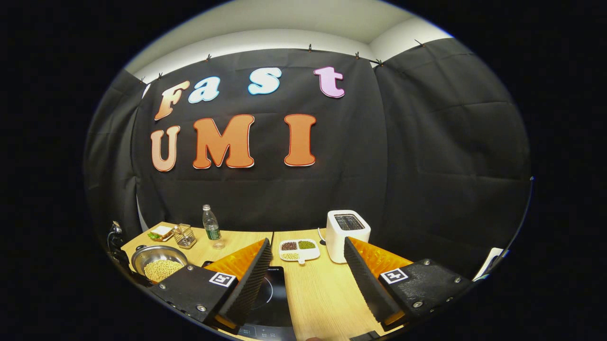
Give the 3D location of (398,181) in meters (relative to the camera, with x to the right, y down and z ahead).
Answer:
(0.582, 0.050, 0.814)

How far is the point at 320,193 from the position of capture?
0.828 m

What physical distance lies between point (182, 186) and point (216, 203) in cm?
27.0

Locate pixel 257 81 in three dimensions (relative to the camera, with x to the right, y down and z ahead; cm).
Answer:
(-28.3, -63.5, 72.5)

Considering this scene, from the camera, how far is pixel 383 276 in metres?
0.060

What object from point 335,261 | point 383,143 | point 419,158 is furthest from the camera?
point 383,143

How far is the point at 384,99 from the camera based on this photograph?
85.1cm

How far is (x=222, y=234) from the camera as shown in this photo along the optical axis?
2.197ft

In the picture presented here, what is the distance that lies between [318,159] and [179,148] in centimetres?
85.0

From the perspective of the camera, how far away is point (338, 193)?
2.772 ft

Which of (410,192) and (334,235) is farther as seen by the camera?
(410,192)

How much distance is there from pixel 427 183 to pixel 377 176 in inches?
12.97

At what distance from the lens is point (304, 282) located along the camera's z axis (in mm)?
363

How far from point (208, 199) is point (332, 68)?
122.7 cm

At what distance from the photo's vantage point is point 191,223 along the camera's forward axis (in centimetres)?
73.3

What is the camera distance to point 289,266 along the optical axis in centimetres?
45.0

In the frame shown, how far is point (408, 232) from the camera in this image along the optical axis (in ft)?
2.285

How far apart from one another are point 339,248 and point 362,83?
3.655ft

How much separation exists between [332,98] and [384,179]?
656 mm

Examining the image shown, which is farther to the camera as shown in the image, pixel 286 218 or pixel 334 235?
pixel 286 218

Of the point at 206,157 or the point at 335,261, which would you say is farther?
the point at 206,157

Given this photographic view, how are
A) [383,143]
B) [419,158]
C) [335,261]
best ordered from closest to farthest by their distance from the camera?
[335,261] → [419,158] → [383,143]

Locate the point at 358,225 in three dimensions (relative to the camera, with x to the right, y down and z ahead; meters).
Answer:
(0.179, 0.192, 0.453)
